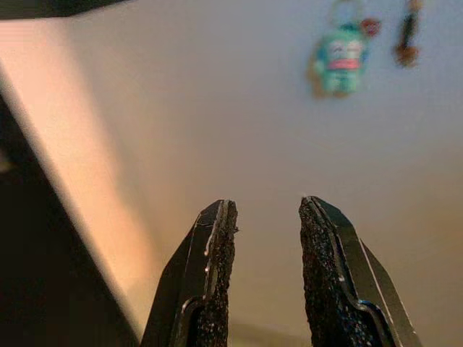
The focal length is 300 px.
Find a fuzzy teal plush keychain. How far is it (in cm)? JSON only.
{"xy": [340, 63], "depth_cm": 41.5}
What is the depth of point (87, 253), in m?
0.657
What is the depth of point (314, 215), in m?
0.100
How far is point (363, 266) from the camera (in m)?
0.074
